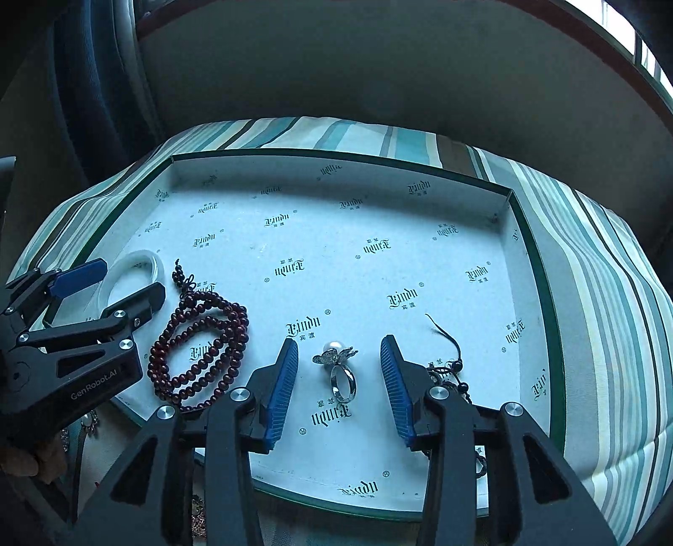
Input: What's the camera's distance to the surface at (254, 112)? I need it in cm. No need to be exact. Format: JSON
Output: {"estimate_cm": 55}
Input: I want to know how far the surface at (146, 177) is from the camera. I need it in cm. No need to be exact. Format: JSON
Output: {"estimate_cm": 18}
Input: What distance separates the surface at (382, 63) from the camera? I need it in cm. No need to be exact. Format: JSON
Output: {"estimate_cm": 40}
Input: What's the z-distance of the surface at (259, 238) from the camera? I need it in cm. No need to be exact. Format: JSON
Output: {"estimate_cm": 17}
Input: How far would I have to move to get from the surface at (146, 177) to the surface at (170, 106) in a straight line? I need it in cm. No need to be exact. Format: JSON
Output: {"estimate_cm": 66}
